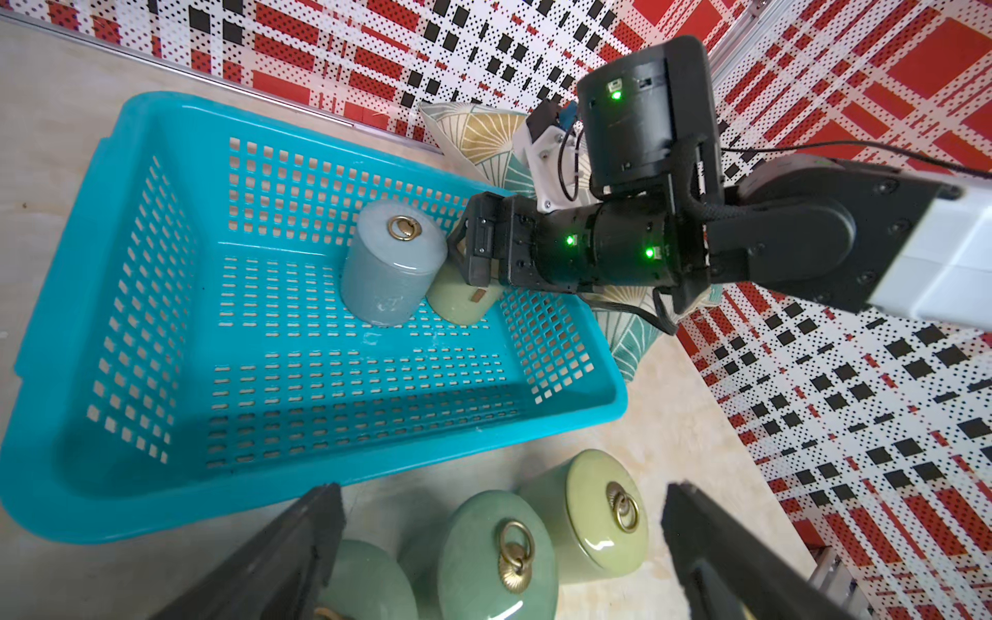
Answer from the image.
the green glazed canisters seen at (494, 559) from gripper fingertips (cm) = 12.9
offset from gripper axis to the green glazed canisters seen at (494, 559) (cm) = 0.3 to the left, then 11.8 down
